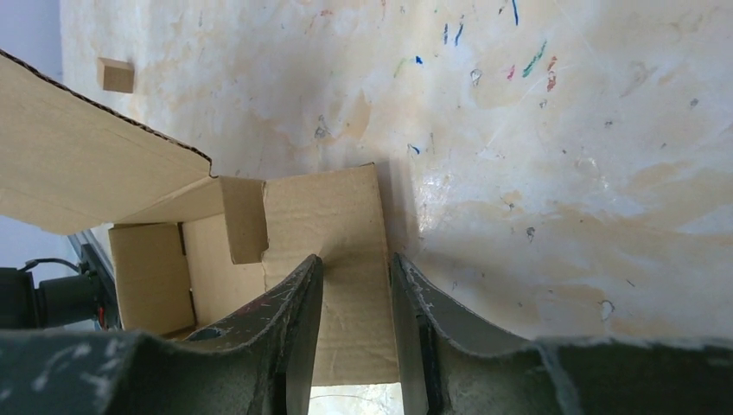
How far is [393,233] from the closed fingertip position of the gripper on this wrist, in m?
0.021

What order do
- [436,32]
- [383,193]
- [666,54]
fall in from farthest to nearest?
[383,193], [436,32], [666,54]

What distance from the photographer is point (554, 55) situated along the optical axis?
11.1 cm

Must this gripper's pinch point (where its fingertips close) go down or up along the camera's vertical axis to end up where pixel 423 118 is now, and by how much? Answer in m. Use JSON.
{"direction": "up", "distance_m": 0.056}

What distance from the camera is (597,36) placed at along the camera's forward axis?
103 mm

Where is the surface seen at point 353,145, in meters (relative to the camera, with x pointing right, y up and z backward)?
(-0.006, 0.029, -0.171)

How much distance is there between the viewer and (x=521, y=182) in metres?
0.121

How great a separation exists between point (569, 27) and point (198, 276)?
285 millimetres

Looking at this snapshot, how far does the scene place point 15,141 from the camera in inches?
5.57

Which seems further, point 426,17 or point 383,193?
point 383,193

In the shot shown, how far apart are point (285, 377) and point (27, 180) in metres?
0.197

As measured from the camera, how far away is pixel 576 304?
0.369ft

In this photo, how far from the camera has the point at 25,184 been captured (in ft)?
0.633

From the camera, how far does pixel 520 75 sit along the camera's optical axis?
118 millimetres

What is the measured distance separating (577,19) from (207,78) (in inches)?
9.24

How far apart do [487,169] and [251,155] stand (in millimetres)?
154

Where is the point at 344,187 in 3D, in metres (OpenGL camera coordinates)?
(-0.009, 0.009, -0.150)

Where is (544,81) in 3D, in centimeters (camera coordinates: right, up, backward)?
(5.4, 3.9, -11.4)

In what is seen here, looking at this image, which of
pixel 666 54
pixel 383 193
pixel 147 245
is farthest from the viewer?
pixel 147 245

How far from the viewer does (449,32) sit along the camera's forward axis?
0.134 meters

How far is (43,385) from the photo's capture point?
0.100ft

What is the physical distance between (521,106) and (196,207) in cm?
18.9

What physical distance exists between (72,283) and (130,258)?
312 mm

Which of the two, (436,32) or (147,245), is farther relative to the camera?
(147,245)

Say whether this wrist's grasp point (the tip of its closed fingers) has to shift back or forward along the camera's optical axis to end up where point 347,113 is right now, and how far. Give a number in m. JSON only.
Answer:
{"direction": "forward", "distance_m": 0.023}

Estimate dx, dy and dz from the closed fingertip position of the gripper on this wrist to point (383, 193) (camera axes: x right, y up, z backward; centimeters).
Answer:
(1.1, 2.8, -1.2)
